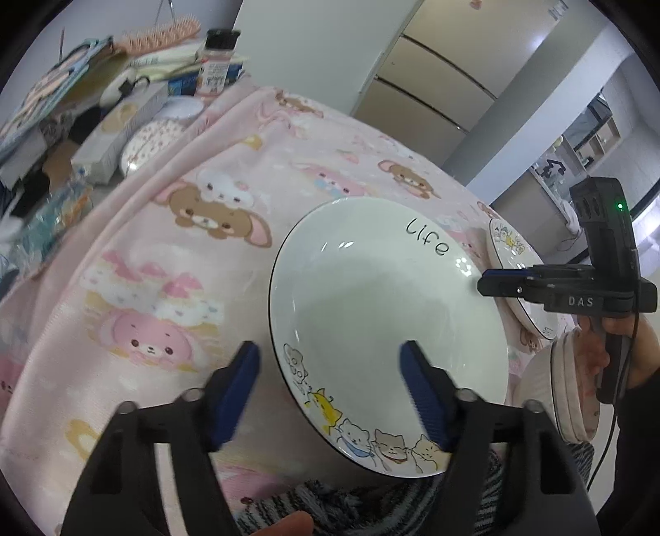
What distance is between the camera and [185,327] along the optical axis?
123 millimetres

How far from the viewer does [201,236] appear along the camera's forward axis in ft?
0.501

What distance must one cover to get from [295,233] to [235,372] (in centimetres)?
8.8

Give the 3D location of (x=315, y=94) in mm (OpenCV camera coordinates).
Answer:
(-85, -1080, 1201)

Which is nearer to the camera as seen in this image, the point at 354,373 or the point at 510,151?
the point at 354,373

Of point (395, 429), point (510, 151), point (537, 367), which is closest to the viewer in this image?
point (395, 429)

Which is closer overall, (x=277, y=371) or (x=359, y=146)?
(x=277, y=371)

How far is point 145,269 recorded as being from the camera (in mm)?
119

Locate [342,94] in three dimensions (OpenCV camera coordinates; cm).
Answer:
(7.2, -106.9, 119.4)

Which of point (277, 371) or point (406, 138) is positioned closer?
point (277, 371)

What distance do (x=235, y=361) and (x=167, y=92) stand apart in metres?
0.275

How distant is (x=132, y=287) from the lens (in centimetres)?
10.8

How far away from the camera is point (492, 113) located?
109.9 cm

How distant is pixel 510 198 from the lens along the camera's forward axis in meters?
1.301

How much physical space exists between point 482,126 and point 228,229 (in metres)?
1.747

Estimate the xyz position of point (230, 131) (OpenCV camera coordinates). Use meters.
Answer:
(-0.092, -0.136, 0.193)

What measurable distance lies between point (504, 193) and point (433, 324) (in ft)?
5.514

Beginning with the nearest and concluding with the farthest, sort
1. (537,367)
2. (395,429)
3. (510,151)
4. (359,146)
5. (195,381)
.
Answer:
(195,381), (395,429), (537,367), (359,146), (510,151)

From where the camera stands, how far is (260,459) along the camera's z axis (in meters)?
0.105

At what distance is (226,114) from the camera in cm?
19.0

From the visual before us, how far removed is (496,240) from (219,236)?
388mm

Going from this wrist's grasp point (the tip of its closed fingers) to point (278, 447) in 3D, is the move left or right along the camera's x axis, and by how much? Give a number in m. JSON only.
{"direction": "left", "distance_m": 0.027}

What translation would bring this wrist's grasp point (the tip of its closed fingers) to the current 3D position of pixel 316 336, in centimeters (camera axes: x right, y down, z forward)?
(-0.8, 0.0, 1.6)

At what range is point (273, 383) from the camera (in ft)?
0.426

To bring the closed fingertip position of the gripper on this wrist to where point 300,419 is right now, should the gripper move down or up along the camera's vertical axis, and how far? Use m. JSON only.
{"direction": "down", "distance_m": 0.044}

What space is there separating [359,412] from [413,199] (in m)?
0.253

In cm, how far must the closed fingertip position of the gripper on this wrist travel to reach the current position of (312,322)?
2.3
